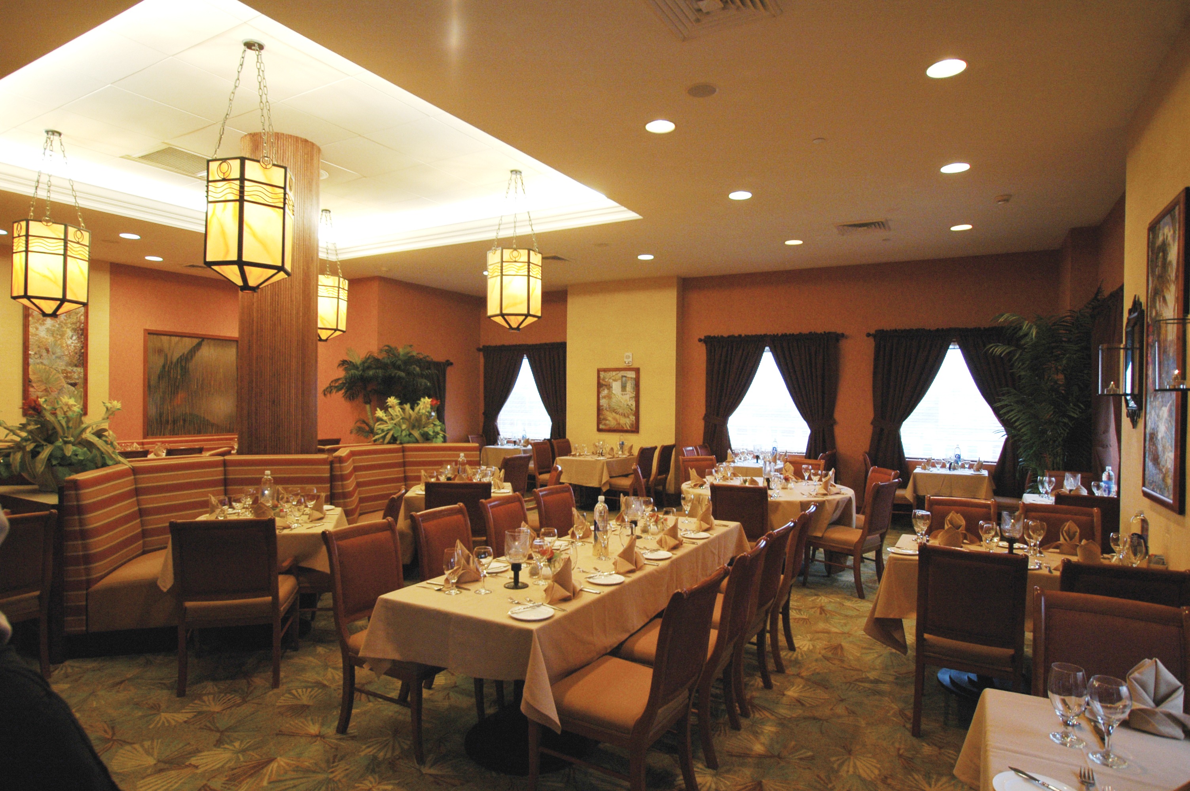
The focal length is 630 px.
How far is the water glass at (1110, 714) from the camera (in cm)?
147.3
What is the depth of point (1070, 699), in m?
1.514
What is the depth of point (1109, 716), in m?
1.433
